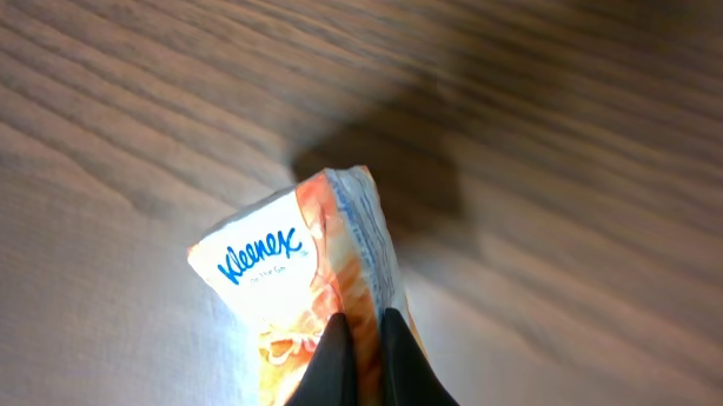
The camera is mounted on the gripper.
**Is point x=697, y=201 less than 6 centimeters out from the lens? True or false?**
false

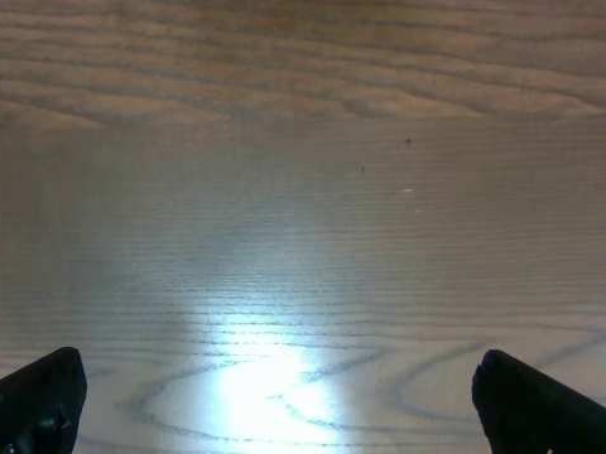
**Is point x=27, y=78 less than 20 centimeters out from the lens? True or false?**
false

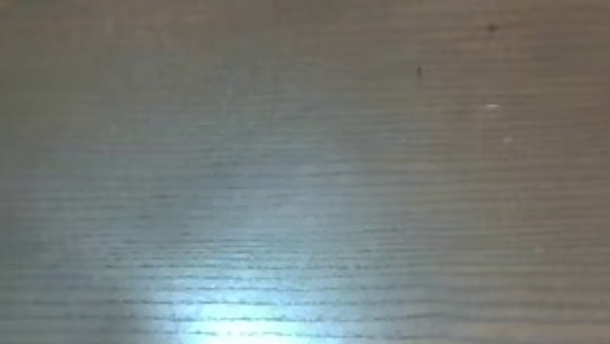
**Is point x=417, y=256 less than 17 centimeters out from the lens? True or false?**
false

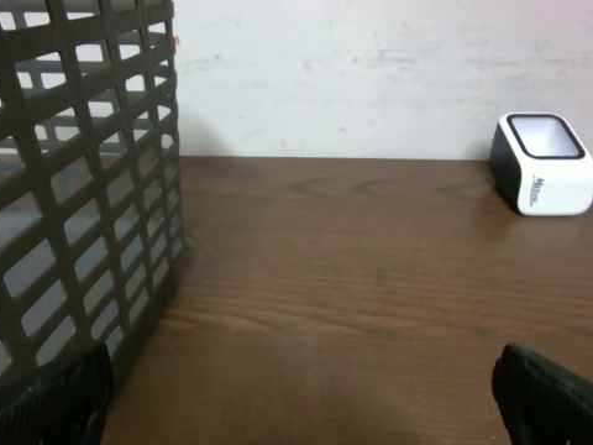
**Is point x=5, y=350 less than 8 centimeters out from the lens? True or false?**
false

